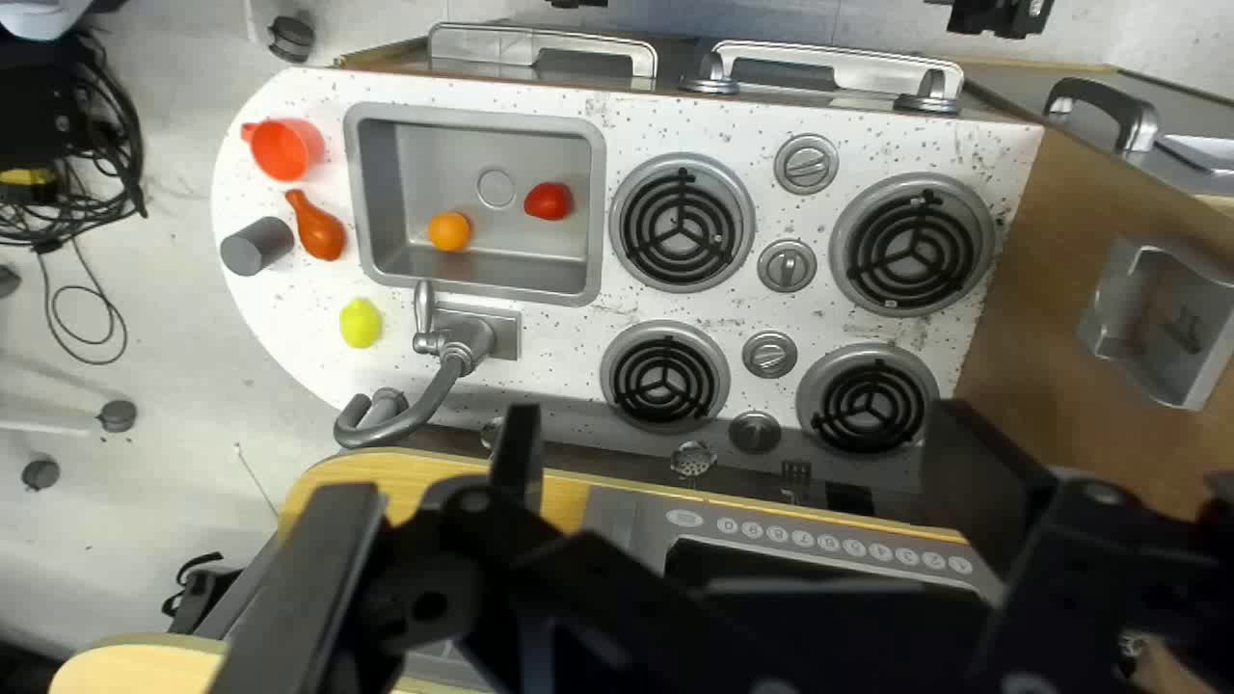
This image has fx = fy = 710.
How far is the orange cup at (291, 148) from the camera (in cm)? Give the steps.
Real size ≈ 6.6 cm
Opposite edges: (252, 155), (323, 143)
Apparent size = sqrt((323 - 252)^2 + (155 - 143)^2) = 72 px
Depth = focal length * real size / apparent size = 710 * 6.6 / 72 = 65.1 cm
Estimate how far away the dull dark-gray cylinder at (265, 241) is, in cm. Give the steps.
Real size ≈ 7.0 cm
Opposite edges: (224, 265), (289, 228)
Apparent size = sqrt((289 - 224)^2 + (265 - 228)^2) = 75 px
Depth = focal length * real size / apparent size = 710 * 7.0 / 75 = 66.3 cm
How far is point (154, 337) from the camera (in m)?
1.552
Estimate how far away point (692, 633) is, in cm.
7.5
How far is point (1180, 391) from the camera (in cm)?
40.4
